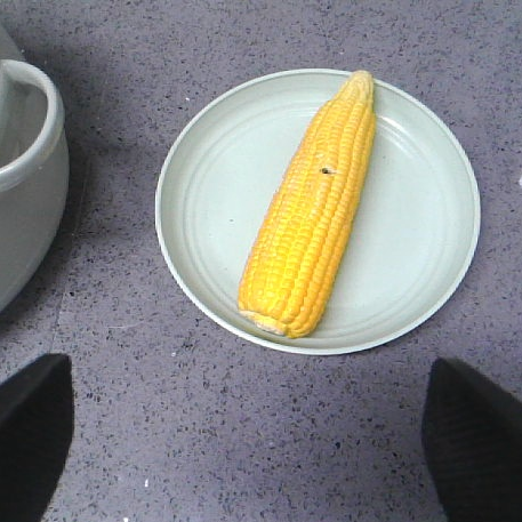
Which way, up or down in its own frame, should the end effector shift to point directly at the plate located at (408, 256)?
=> down
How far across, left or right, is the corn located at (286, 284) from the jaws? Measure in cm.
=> 1.8 centimetres right
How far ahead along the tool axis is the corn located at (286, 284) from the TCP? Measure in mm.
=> 179 millimetres
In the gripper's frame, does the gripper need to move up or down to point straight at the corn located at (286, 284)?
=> down
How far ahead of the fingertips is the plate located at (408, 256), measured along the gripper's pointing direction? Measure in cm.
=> 22.5 centimetres
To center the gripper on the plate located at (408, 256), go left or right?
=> right
